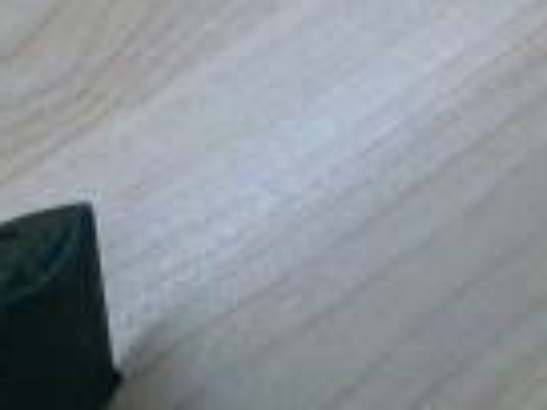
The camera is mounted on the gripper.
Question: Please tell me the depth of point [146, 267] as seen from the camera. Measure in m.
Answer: 0.111

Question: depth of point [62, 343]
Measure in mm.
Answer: 84

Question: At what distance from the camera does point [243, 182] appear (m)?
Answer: 0.116

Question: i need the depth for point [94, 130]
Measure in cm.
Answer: 12.2

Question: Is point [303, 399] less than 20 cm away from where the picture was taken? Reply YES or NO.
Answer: YES

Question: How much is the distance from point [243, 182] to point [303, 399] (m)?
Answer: 0.030

